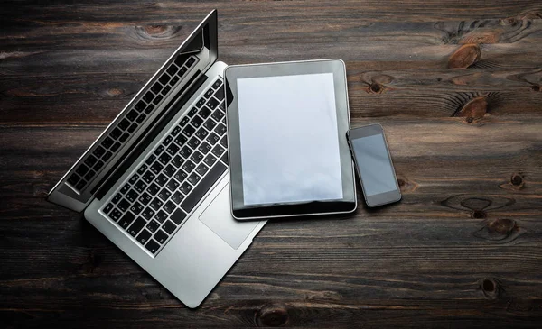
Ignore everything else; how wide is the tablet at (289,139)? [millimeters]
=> approximately 179 millimeters
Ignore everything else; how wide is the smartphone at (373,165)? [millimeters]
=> approximately 55 millimeters
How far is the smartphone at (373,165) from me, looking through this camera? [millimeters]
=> approximately 1207 millimeters
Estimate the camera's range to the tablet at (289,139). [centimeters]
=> approximately 120.5 centimeters
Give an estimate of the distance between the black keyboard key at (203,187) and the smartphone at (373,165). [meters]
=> approximately 0.261 meters
